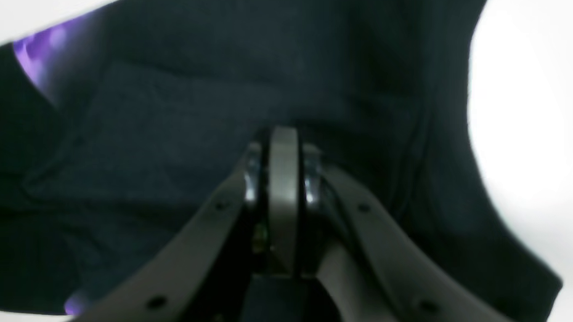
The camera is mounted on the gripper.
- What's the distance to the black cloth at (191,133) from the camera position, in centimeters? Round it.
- 18 centimeters.
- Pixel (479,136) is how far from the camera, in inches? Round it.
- 6 inches.
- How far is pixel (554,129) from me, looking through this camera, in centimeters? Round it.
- 16 centimeters.
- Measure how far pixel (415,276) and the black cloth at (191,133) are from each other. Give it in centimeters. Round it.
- 14 centimeters.
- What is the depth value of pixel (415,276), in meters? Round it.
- 0.06 meters.
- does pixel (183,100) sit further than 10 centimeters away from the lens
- Yes.
